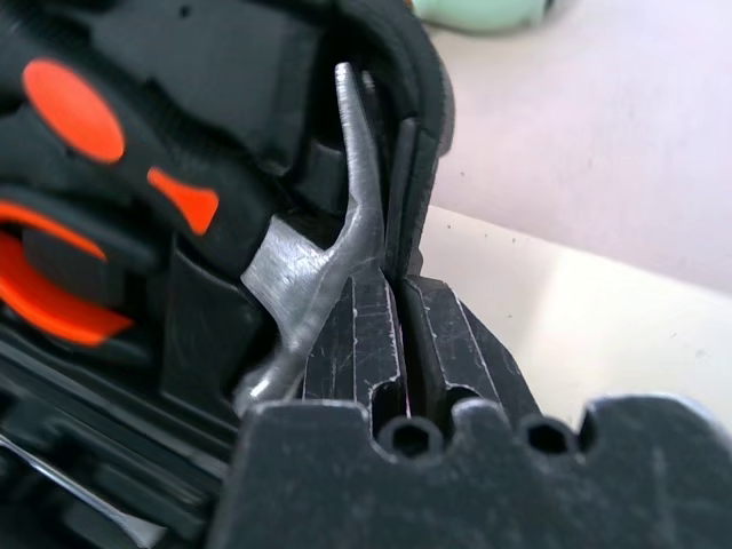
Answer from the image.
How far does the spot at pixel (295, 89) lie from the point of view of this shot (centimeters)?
Close to 10.4 cm.
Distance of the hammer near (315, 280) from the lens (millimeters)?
Looks like 106 mm.
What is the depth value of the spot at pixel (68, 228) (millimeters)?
The camera is 133 mm from the spot at pixel (68, 228).
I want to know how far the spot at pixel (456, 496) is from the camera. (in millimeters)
44 mm, roughly.
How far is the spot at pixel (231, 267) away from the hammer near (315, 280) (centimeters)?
Straight line: 2.6 cm.
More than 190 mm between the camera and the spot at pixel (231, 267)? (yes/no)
No.
